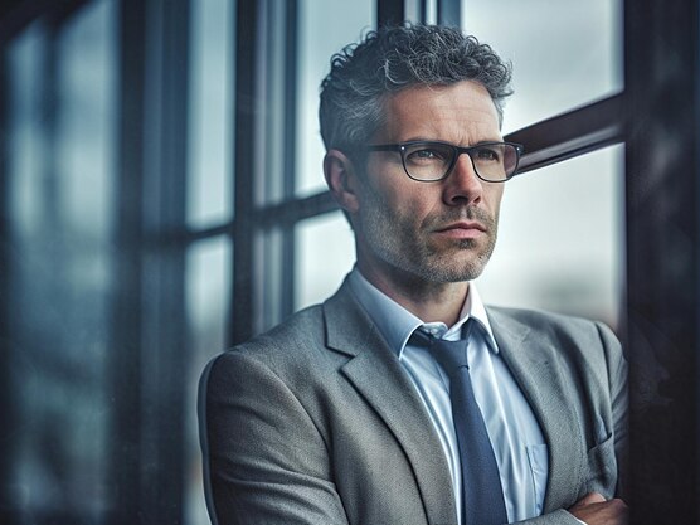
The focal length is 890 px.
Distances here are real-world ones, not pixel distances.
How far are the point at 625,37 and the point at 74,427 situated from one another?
1223mm

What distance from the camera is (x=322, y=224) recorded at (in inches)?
56.4

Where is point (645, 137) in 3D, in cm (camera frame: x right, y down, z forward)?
(38, -16, 116)

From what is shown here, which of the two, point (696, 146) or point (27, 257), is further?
point (27, 257)

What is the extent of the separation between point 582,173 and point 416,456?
0.44 metres

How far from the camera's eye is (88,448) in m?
1.73

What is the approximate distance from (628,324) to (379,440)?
1.21ft

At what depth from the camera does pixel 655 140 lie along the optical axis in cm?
116

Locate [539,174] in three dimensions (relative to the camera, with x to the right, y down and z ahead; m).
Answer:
(0.26, -0.12, 1.20)

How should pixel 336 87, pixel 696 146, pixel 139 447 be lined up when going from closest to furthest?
pixel 696 146, pixel 336 87, pixel 139 447

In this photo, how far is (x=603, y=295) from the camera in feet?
3.87

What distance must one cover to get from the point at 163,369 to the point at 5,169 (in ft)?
1.68

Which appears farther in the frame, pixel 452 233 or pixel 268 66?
pixel 268 66

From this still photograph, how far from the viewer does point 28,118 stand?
1751 mm

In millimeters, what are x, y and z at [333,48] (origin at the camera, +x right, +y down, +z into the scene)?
(-27, -346, 1438)

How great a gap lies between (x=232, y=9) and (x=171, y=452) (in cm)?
82

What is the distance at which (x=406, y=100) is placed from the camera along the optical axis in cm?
126

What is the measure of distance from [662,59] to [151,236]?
0.99 m

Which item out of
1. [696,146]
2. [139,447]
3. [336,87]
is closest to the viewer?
[696,146]

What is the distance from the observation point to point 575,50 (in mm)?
1214

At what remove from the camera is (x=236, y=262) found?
5.20 feet

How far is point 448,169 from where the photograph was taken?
1.22 m
